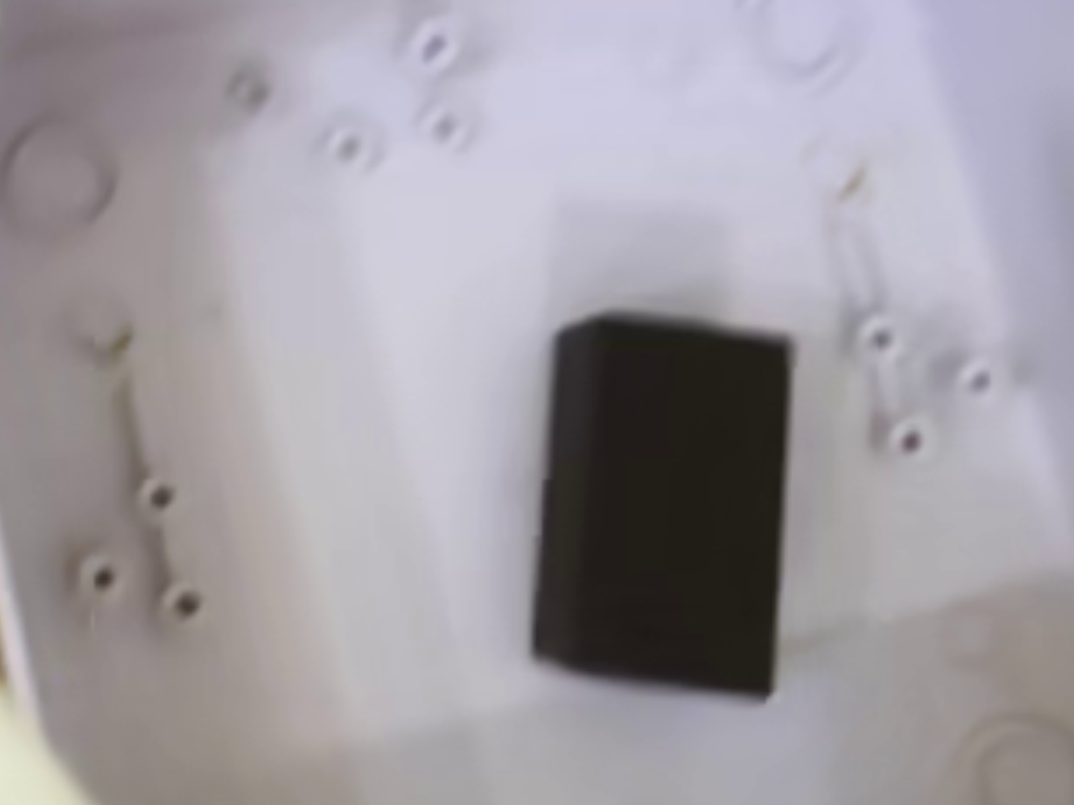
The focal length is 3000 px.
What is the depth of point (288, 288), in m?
0.300
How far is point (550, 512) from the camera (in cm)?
28.9
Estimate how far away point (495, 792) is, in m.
0.288
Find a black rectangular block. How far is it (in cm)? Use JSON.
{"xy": [666, 442], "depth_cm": 28.0}
